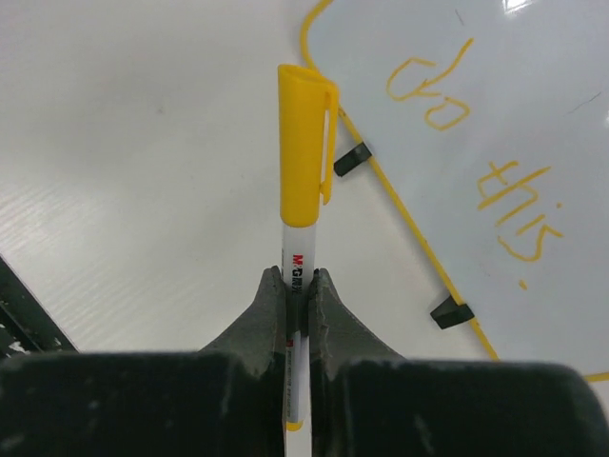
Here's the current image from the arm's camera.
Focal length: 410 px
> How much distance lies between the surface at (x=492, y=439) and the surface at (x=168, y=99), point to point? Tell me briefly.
roughly 0.319m
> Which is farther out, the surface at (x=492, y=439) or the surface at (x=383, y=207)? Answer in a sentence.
That would be the surface at (x=383, y=207).
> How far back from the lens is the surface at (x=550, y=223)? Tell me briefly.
Maybe 0.280m.
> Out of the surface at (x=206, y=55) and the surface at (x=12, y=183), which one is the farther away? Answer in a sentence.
The farther one is the surface at (x=206, y=55).
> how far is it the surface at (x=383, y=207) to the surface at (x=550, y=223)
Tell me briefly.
~0.125m
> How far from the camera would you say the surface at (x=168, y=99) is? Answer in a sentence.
I'd estimate 0.306m.
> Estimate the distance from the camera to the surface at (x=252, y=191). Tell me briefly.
Depth: 0.320m.
